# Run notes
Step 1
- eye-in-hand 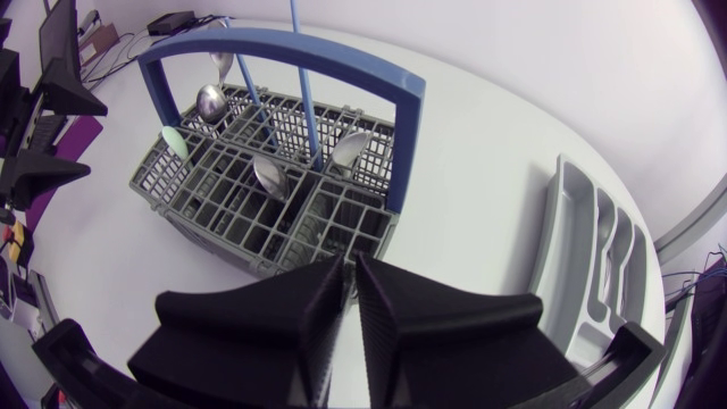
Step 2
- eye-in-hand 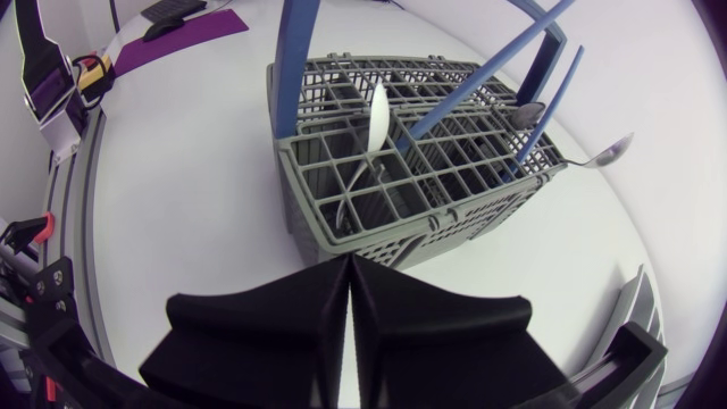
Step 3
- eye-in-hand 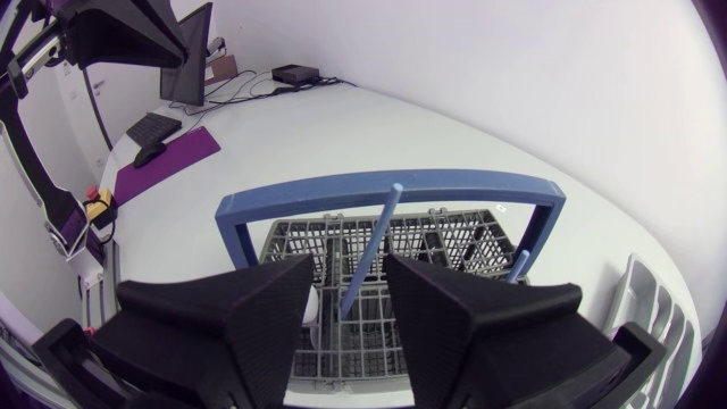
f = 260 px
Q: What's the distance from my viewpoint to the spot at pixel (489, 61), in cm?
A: Around 52.8 cm.
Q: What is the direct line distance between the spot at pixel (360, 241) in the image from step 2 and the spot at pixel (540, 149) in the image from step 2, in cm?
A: Around 16.6 cm.
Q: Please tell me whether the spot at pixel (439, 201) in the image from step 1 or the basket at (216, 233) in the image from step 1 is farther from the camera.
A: The spot at pixel (439, 201) in the image from step 1.
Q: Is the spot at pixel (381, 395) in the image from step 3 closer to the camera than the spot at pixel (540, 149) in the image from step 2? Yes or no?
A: No.
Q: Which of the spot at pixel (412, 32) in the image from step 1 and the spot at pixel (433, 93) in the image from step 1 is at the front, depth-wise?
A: The spot at pixel (433, 93) in the image from step 1.
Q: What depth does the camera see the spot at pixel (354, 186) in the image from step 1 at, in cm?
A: Around 17.0 cm.
